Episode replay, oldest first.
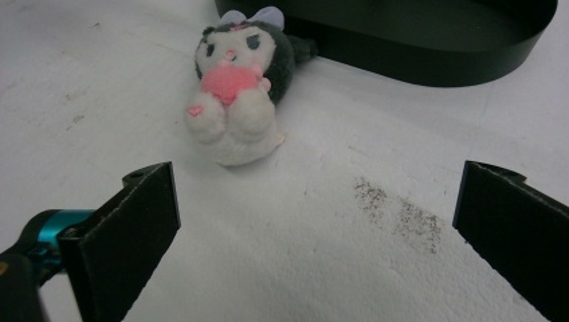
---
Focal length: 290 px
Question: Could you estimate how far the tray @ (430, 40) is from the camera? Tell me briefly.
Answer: Depth: 23.8cm.

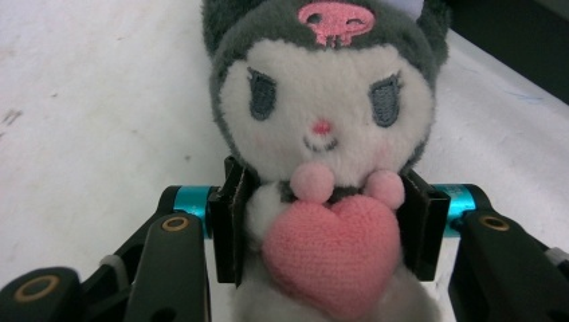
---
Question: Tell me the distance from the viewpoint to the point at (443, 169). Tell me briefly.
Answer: 11.6cm from the camera.

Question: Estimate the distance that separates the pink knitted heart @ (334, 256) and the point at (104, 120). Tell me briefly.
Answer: That's roughly 12.0cm.

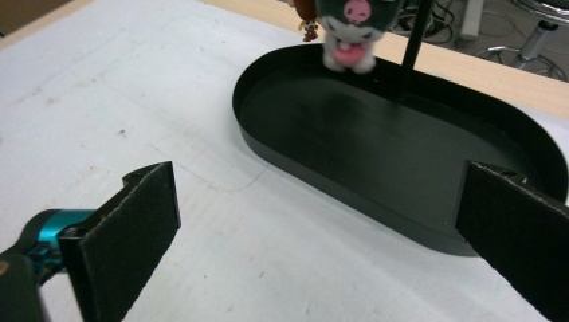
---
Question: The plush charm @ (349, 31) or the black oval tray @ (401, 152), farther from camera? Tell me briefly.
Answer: Looks like the black oval tray.

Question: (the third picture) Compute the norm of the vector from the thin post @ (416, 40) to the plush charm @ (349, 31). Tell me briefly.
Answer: Roughly 7.4cm in a straight line.

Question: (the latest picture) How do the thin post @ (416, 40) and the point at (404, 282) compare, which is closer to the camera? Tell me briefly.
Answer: Pretty sure it's the point at (404, 282).

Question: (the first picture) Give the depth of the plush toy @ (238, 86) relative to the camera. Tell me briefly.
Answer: I'd say 15.0cm.

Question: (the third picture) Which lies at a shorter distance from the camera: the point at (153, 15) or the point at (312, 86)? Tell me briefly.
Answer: It looks like the point at (312, 86) is nearer.

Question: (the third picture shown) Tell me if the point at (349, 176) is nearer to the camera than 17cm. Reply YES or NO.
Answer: NO

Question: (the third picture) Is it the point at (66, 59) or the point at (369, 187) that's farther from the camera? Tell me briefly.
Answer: It's the point at (66, 59).

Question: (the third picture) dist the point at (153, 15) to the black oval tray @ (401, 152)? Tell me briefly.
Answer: It's about 43.0cm.

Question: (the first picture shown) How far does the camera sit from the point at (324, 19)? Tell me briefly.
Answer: Somewhere near 27.0cm.

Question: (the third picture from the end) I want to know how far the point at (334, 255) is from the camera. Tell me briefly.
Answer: The camera is 14.7cm from the point at (334, 255).

